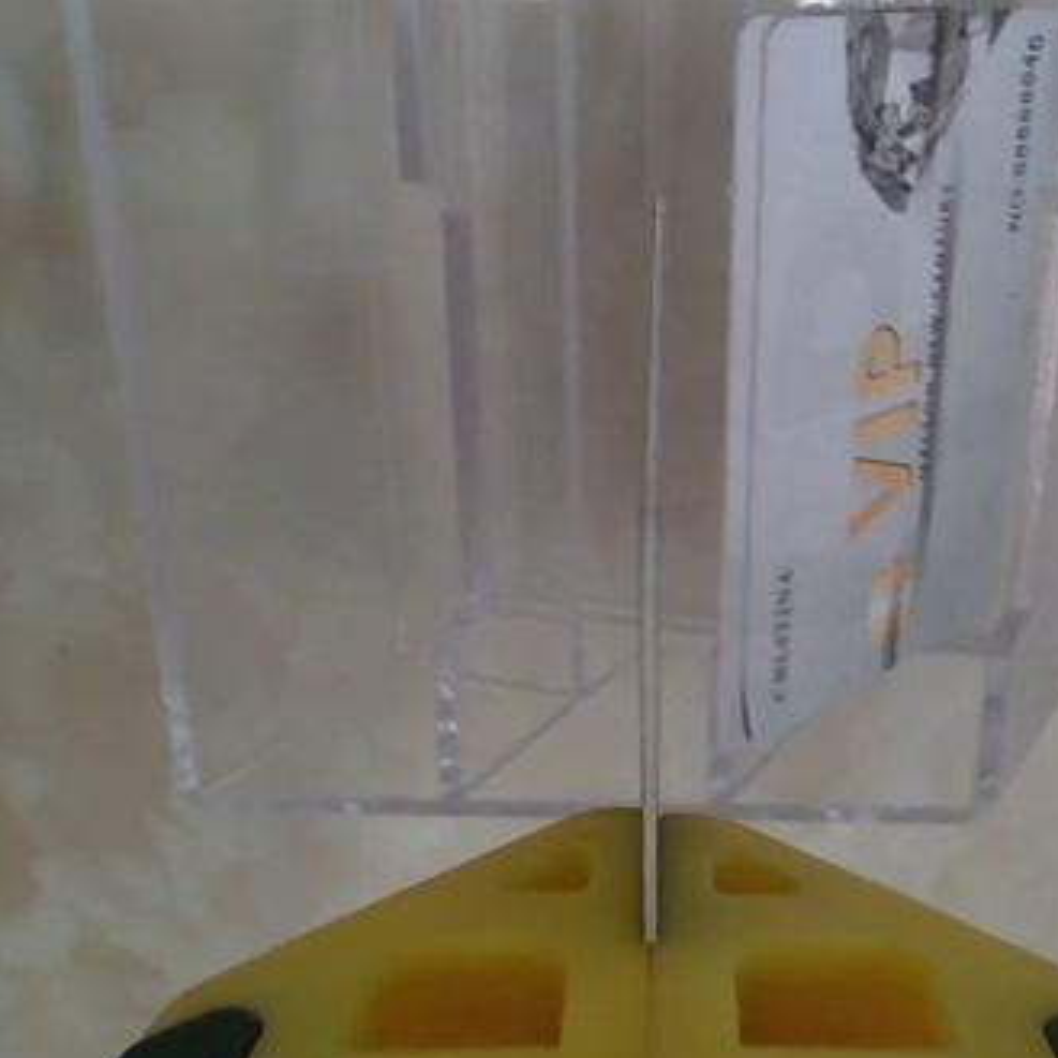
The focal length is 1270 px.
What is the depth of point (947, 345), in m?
0.162
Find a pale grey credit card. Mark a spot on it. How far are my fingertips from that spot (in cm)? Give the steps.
Where the fingertips would meet: at (655, 881), depth ~ 9.4 cm
Pale grey credit card: at (898, 133), depth ~ 14.4 cm
Ahead = object depth - fingertip depth = 14.4 - 9.4 = 5.0 cm
Right of the fingertips ~ 2.8 cm
Down from the fingertips ~ -6.7 cm
Straight-line distance = sqrt(ahead**2 + right**2 + down**2) = sqrt(5.0**2 + 2.8**2 + (-6.7)**2) = 8.8 cm
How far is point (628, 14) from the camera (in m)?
0.177
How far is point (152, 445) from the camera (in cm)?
21.8
